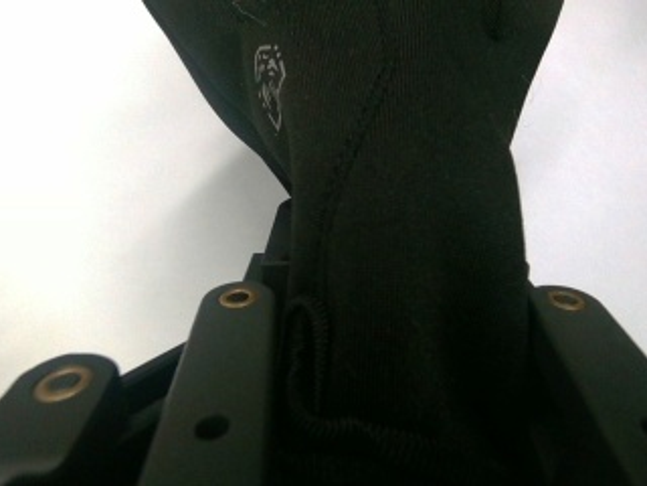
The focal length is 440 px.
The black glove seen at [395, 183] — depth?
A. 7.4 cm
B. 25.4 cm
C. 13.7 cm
A
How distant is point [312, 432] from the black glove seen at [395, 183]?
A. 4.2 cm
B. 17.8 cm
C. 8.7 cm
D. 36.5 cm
A
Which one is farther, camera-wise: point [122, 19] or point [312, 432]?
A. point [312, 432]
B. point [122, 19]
B
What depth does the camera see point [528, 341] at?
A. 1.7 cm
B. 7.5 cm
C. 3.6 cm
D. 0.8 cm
B
